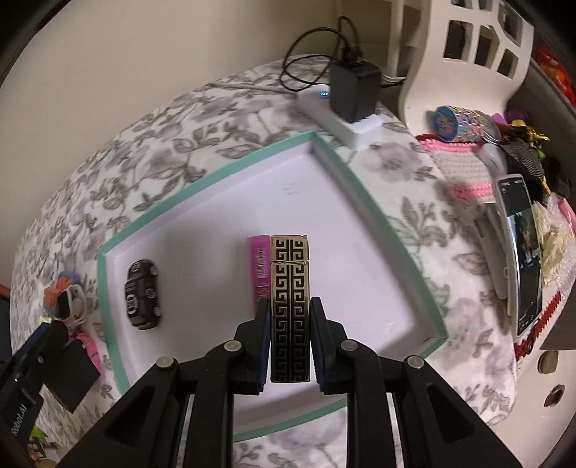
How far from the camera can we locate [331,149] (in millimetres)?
196

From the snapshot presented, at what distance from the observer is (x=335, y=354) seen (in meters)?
0.074

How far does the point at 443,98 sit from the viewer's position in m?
0.210

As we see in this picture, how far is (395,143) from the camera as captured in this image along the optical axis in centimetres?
22.6

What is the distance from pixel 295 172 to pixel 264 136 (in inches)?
3.08

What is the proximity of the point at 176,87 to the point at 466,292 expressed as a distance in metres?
0.590

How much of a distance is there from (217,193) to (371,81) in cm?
19.9

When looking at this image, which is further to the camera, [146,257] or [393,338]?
[146,257]

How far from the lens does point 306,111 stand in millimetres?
253

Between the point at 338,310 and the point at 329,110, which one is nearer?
the point at 338,310

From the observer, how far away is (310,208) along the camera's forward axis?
0.207m

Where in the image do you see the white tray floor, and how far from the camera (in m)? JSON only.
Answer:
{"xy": [216, 230], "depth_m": 0.213}

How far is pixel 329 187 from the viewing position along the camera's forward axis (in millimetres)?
212

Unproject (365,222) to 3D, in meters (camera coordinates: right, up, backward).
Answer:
(0.071, 0.023, -0.192)

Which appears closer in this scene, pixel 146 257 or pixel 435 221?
pixel 435 221

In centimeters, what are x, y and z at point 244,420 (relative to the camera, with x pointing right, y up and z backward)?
(-3.7, -15.1, -14.7)

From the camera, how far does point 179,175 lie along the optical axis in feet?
0.825

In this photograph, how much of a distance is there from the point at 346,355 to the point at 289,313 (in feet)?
0.137
